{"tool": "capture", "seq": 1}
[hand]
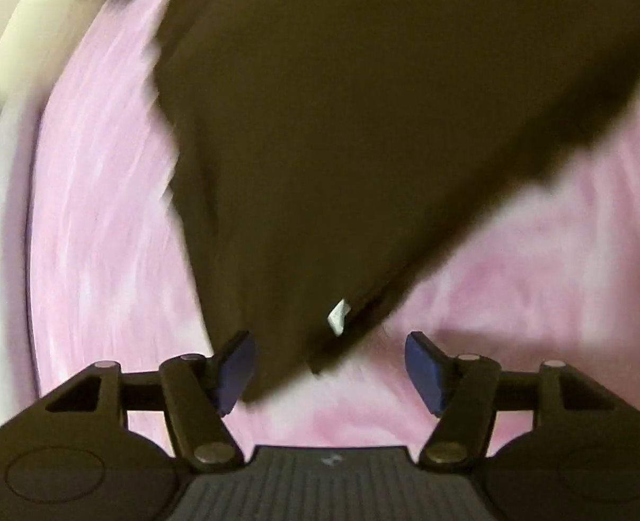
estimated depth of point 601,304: 11.5 centimeters
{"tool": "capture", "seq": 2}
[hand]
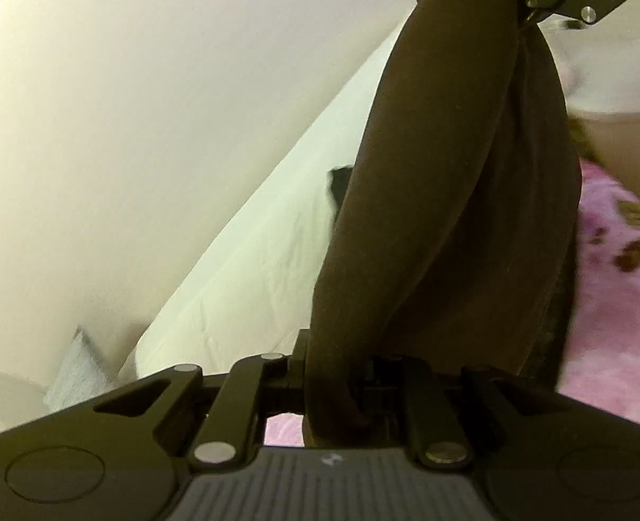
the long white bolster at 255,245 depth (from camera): 71.3 centimeters
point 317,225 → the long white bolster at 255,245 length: 12.6 centimeters
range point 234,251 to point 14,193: 57.3 centimeters
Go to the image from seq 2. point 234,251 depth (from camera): 73.8 centimeters
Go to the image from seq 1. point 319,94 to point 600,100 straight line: 14.6 centimeters
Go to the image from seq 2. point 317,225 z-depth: 66.7 centimeters
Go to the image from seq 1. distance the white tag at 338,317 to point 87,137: 53.2 centimeters
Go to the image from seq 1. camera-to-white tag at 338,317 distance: 18.0 centimeters
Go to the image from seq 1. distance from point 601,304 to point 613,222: 3.0 centimeters
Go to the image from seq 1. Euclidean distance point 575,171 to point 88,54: 94.4 centimeters
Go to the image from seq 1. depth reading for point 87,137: 50.8 centimeters
